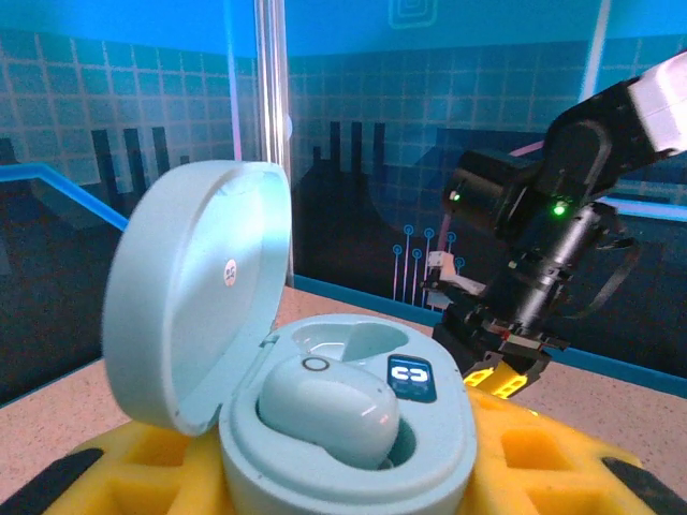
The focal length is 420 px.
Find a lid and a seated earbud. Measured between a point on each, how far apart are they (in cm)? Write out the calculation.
Lid: at (199, 290), depth ≈ 6.7 cm
Seated earbud: at (327, 409), depth ≈ 5.4 cm
Gap in the image plane ≈ 2.6 cm
Depth gap = 6.7 - 5.4 = 1.3 cm
Total distance = sqrt(gap in the image plane^2 + depth gap^2) = sqrt(2.6^2 + 1.3^2) = 2.9 cm
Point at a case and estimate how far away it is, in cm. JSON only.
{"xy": [322, 480], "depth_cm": 4.8}
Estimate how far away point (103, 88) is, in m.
0.53
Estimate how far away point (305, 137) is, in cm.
75.8
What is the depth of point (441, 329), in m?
0.37
